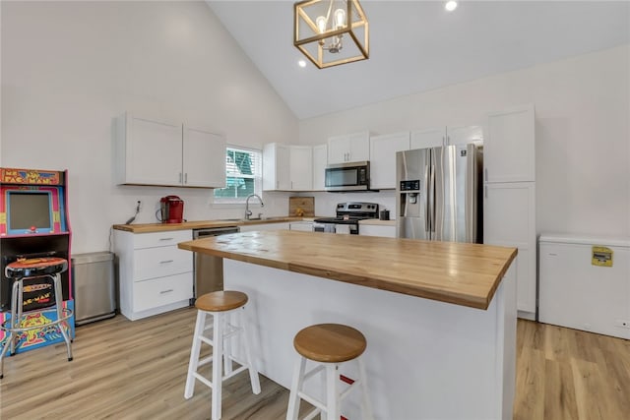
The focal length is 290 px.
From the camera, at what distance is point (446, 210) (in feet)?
10.4

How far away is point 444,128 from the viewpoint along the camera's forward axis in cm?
355

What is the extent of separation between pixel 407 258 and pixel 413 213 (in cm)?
218

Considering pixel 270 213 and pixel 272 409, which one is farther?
pixel 270 213

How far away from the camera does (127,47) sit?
3271mm

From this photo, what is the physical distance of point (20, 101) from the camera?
2650 millimetres

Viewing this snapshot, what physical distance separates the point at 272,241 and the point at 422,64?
321 cm

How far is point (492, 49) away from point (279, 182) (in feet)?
10.5

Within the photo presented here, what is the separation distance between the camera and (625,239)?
2672mm

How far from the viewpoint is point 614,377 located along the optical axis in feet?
6.51

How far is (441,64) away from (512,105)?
3.15ft

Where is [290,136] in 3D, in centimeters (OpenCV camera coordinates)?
(-44, -134, 534)

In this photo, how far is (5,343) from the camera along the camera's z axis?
7.10 feet

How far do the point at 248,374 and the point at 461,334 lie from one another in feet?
4.83

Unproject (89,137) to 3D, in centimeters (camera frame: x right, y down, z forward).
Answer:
(-234, -75, 304)

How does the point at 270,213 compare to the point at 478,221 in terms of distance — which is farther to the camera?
the point at 270,213

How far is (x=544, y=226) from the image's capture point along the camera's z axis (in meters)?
3.23

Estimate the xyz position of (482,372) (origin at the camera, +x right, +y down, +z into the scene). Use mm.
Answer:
(654, 633, 1146)

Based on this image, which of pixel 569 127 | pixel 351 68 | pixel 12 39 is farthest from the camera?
pixel 351 68

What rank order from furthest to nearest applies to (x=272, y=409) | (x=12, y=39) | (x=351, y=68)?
(x=351, y=68), (x=12, y=39), (x=272, y=409)

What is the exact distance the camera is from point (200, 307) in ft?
5.44

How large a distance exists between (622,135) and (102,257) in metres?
5.27

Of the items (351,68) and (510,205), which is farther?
(351,68)
